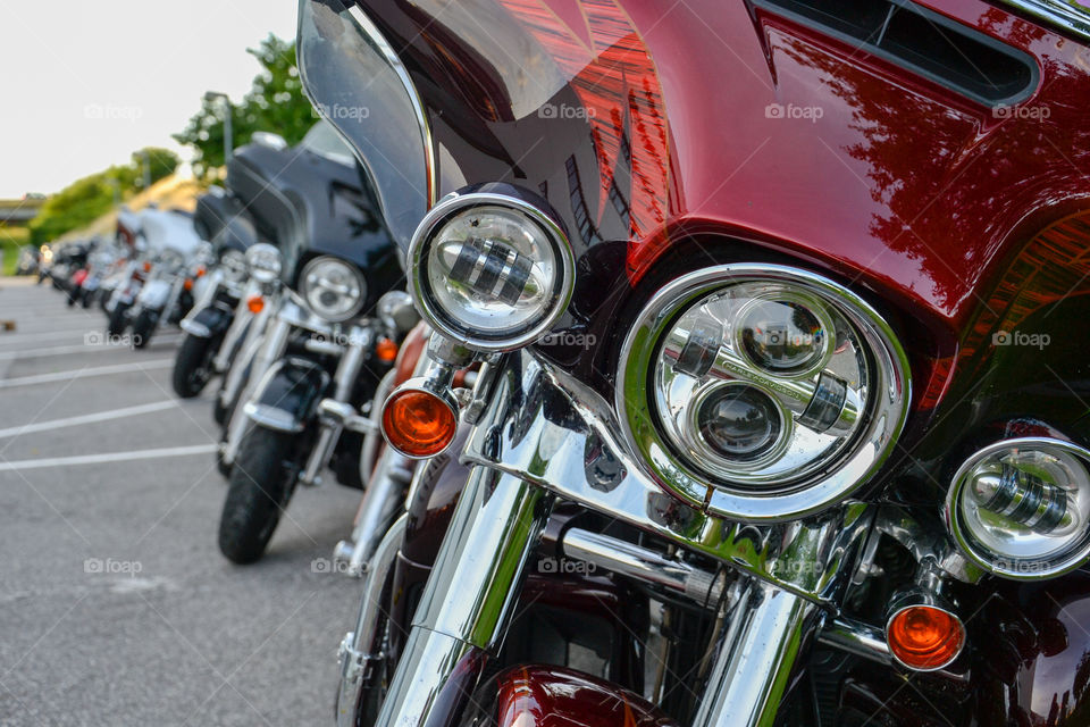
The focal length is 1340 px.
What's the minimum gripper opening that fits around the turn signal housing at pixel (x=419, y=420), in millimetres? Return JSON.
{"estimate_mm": 58}
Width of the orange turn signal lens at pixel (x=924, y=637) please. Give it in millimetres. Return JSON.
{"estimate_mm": 59}
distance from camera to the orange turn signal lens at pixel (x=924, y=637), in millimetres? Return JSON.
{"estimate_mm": 998}
